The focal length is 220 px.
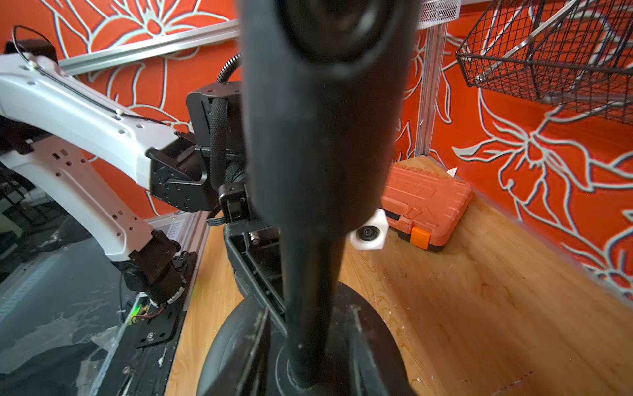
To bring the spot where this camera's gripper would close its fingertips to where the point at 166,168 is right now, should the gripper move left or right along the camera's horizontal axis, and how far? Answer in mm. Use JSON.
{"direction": "left", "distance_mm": 152}

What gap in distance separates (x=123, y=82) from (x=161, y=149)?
18.59 inches

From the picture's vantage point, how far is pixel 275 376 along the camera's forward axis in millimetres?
94

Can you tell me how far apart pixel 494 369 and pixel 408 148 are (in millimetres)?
618

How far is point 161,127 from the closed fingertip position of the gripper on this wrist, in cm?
26.6

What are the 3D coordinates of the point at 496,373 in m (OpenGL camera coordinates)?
(0.251, -0.226, -0.298)

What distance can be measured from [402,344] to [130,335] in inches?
19.68

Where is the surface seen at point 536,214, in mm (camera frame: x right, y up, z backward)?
(476, -41, -463)

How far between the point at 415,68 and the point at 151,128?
69.5cm

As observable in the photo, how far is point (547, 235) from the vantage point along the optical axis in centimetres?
45.1

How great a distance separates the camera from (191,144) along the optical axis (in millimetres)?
259

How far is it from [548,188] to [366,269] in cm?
38.4

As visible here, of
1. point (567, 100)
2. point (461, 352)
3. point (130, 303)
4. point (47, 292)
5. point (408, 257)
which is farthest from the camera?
point (47, 292)

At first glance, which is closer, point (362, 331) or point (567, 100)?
point (362, 331)

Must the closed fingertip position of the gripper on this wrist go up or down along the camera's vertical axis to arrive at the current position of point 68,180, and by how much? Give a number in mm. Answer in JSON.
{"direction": "up", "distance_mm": 67}

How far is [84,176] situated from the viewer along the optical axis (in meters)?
0.325

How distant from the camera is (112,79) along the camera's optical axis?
21.09 inches

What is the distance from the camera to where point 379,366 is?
0.065 meters

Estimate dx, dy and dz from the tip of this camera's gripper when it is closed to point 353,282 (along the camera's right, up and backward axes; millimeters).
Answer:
(86, -113, -339)

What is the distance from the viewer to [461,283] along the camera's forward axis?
397 mm

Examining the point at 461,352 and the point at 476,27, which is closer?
the point at 461,352

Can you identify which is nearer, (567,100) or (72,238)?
(567,100)

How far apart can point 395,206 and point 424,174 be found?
13.8cm

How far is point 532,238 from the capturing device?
44.2 centimetres

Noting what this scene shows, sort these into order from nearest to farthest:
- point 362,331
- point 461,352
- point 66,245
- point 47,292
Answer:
point 362,331 < point 461,352 < point 47,292 < point 66,245

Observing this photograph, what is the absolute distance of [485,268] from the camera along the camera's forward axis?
1.347 ft

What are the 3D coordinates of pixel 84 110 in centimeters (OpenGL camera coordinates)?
(-24.5, 8.4, -24.1)
